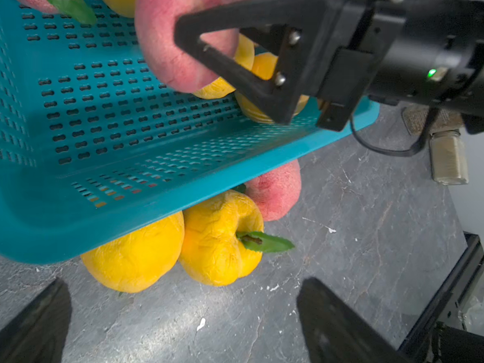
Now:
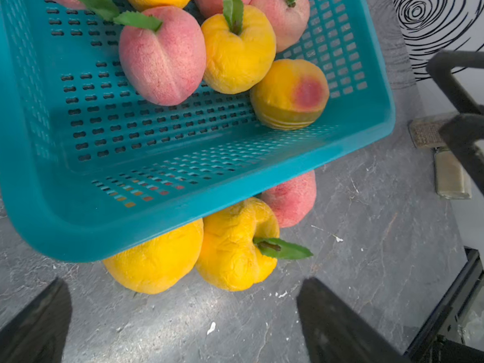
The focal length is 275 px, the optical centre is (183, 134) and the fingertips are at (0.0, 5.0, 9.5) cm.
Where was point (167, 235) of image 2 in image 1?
[143, 233]
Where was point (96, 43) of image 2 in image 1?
[74, 46]
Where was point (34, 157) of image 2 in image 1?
out of view
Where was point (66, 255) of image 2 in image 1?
[32, 258]
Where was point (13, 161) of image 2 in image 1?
out of view
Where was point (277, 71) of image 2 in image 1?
[259, 65]
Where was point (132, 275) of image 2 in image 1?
[111, 275]
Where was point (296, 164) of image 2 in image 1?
[275, 156]
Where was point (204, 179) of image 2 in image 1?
[179, 176]
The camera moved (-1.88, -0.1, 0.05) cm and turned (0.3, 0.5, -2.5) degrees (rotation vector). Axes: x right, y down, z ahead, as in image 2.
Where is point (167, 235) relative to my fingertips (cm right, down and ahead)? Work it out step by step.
Same point in image 1: (143, 233)
Lens distortion: small
Corrected for the turn = (143, 233) rotated by (-0.3, -0.5, 2.5) degrees = (136, 233)
Shift in x = 136 - 167 = -31 px
Pixels from centre = 136 - 183 = -47 px
Depth = (focal length * move right - pixels from centre * move ahead) / shift = (275 * (-1.88) - (-47) * 0.05) / (-31) = (-517 - (-2.35)) / (-31) = -514.65 / (-31) = 16.6 cm
Right of the camera: about -1.0 cm
Down from the camera: about 5.7 cm
From the fingertips = (right, down, depth) - fingertips = (-1.0, 5.7, 16.6) - (0.0, 5.0, 9.5) = (-1.0, 0.7, 7.1) cm
If I closed now, would that point be between the fingertips? no
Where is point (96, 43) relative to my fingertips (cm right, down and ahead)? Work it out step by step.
Same point in image 1: (74, 46)
Lens distortion: small
Corrected for the turn = (74, 46) rotated by (-0.3, -0.5, 2.5) degrees = (75, 43)
Shift in x = 75 - 96 = -21 px
Pixels from centre = 75 - 183 = -108 px
Depth = (focal length * move right - pixels from centre * move ahead) / shift = (275 * (-1.88) - (-108) * 0.05) / (-21) = (-517 - (-5.4)) / (-21) = -511.6 / (-21) = 24.4 cm
Right of the camera: about -7.7 cm
Down from the camera: about -7.6 cm
From the fingertips = (right, down, depth) - fingertips = (-7.7, -7.6, 24.4) - (0.0, 5.0, 9.5) = (-7.7, -12.6, 14.9) cm
If I closed now, would that point be between the fingertips? no
